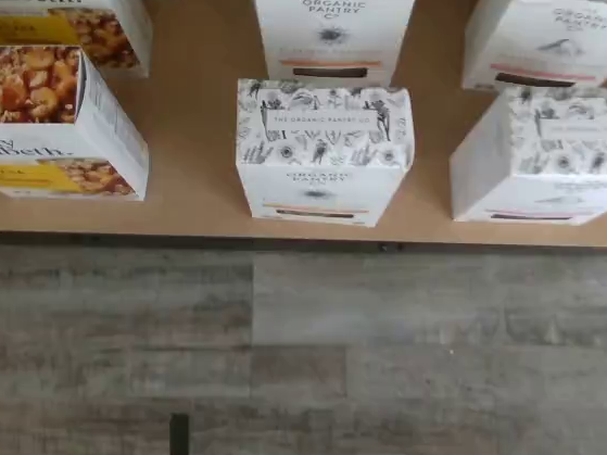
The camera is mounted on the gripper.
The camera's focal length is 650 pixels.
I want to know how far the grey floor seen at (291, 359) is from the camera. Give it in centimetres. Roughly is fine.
Its depth is about 67 cm.
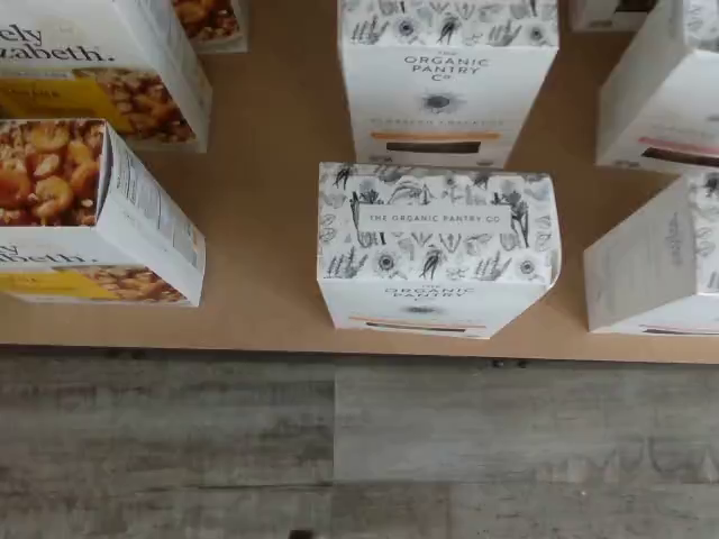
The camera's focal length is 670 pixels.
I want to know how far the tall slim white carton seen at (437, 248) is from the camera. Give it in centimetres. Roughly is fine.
Its depth is about 34 cm.
